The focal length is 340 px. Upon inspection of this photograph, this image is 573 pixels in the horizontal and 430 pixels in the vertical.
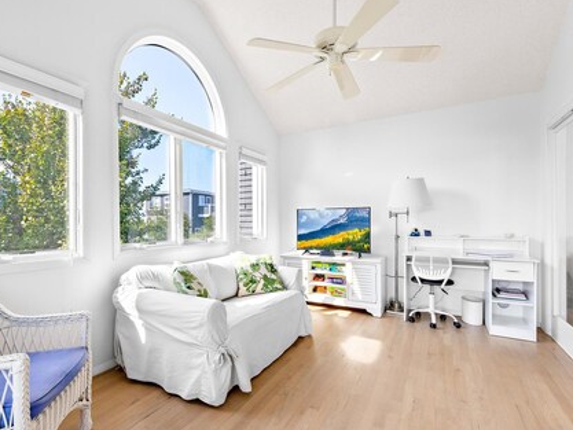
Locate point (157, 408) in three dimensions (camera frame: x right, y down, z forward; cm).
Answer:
(-81, 120, 195)

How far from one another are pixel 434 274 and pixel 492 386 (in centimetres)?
148

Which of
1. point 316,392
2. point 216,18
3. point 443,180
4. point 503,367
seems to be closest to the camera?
point 316,392

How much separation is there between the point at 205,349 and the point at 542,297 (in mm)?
3684

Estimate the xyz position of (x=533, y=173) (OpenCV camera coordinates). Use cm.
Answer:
(266, -44, 416)

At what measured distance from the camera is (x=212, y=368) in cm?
199

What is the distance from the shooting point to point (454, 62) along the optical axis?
3.88m

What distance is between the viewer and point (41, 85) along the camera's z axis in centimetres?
205

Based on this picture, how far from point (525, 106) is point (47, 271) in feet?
16.4

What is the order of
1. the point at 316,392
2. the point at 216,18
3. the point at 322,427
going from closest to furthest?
the point at 322,427 < the point at 316,392 < the point at 216,18

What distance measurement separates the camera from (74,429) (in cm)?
168

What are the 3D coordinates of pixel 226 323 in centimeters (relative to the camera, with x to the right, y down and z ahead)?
(-40, 70, 211)

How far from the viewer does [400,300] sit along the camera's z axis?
4572mm

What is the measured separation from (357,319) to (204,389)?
2.45 m

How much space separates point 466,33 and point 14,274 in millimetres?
4293

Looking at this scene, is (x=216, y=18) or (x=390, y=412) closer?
(x=390, y=412)

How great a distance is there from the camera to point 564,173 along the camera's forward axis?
3486mm

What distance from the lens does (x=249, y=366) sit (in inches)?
92.9

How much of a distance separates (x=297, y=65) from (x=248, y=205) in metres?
1.91

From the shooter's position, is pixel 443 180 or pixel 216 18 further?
pixel 443 180

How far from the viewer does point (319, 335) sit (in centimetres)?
344

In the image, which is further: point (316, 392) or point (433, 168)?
point (433, 168)

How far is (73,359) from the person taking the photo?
4.87ft
